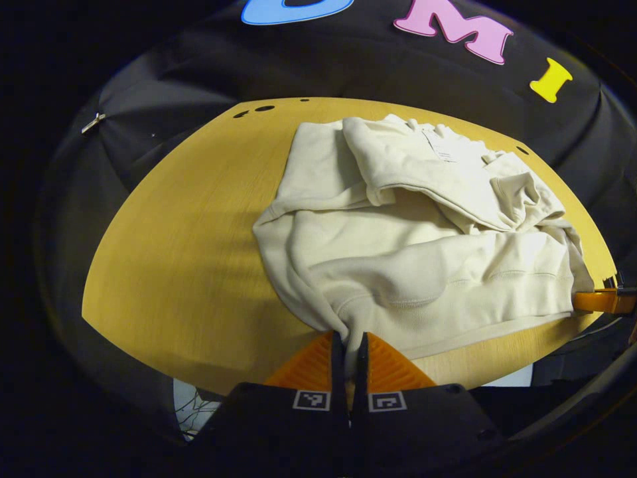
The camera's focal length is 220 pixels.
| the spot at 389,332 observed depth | 12.6 cm |
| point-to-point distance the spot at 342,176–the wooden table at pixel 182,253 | 20.1 cm |
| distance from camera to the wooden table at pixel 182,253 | 19.1 cm |
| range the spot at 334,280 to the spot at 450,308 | 9.0 cm |
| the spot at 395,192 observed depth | 20.1 cm |
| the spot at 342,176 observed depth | 23.3 cm |
